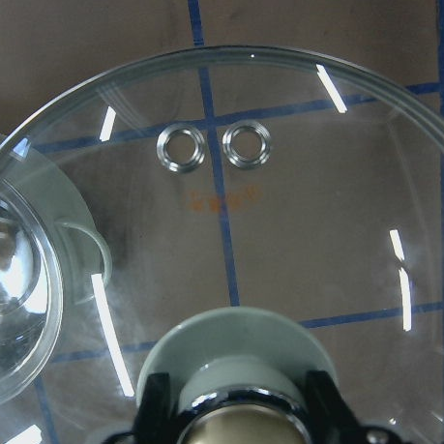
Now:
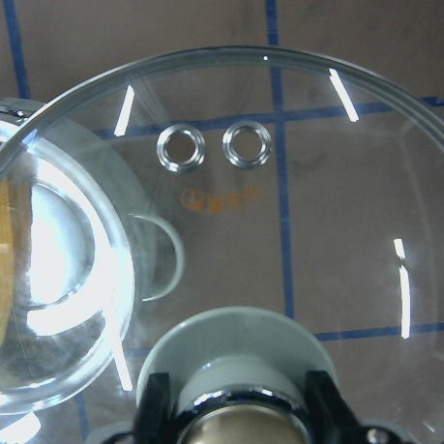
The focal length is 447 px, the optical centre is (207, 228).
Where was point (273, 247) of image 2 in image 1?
[213, 245]
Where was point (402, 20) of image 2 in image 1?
[322, 23]
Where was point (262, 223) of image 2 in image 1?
[199, 224]
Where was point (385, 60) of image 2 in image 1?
hidden
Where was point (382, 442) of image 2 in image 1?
on the gripper
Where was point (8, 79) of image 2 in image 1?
out of view
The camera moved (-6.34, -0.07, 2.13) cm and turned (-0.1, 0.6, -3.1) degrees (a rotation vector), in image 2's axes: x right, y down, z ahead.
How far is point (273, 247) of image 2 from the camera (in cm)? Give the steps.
Same point in image 1: (213, 245)
Lens distortion: small
Without the rotation = (213, 245) rotated by (0.1, -0.6, 3.1) degrees = (207, 244)
Parallax in x = 207 − 273 = -66 px
Pixels from centre = 207 − 207 = 0 px
Depth = (focal length × move right − pixels from centre × move ahead) / parallax = (447 × (-6.34) − 0 × 2.13) / (-66) = (-2833.98 − 0) / (-66) = -2833.98 / (-66) = 42.9 cm
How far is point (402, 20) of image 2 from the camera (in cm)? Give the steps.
Same point in image 1: (322, 23)
Lens distortion: small
Without the rotation = (322, 23) rotated by (0.1, -0.6, 3.1) degrees = (328, 29)
Parallax in x = 328 − 402 = -74 px
Pixels from centre = 328 − 207 = 121 px
Depth = (focal length × move right − pixels from centre × move ahead) / parallax = (447 × (-6.34) − 121 × 2.13) / (-74) = (-2833.98 − 257.73) / (-74) = -3091.71 / (-74) = 41.8 cm
